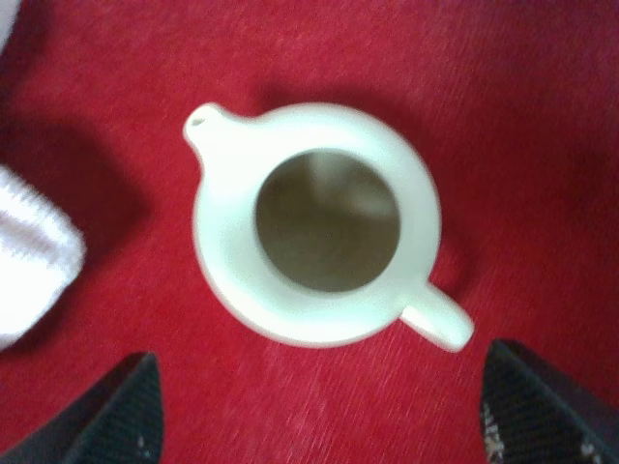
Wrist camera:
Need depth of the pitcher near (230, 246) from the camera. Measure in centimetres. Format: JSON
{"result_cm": 18.3}
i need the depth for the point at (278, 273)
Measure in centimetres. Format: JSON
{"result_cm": 18.4}
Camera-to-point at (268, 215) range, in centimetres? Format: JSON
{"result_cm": 23.3}
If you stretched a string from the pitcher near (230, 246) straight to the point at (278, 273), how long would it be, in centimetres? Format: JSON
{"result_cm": 1.7}
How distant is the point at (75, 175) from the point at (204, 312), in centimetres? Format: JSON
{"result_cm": 7.2}
